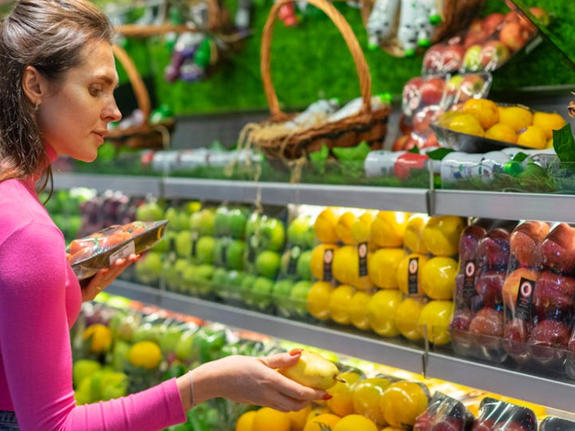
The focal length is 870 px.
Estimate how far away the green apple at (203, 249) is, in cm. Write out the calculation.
Edge pixels: (205, 236), (205, 263)
Physical span ≈ 10.1 cm
Span in pixels = 263 - 236 = 27 px
Distance = focal length * physical span / span in pixels = 870 * 10.1 / 27 = 325.4 cm
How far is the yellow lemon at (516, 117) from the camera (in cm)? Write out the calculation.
Edge pixels: (499, 118), (533, 118)
Physical span ≈ 9.0 cm
Span in pixels = 533 - 499 = 34 px
Distance = focal length * physical span / span in pixels = 870 * 9.0 / 34 = 230.3 cm
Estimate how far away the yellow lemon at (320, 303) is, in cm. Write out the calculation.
Edge pixels: (322, 281), (316, 318)
Physical span ≈ 11.2 cm
Span in pixels = sqrt((322 - 316)^2 + (318 - 281)^2) = 37 px
Distance = focal length * physical span / span in pixels = 870 * 11.2 / 37 = 263.4 cm
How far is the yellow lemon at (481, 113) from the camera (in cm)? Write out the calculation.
Edge pixels: (467, 100), (496, 123)
Physical span ≈ 9.8 cm
Span in pixels = sqrt((496 - 467)^2 + (123 - 100)^2) = 37 px
Distance = focal length * physical span / span in pixels = 870 * 9.8 / 37 = 230.4 cm
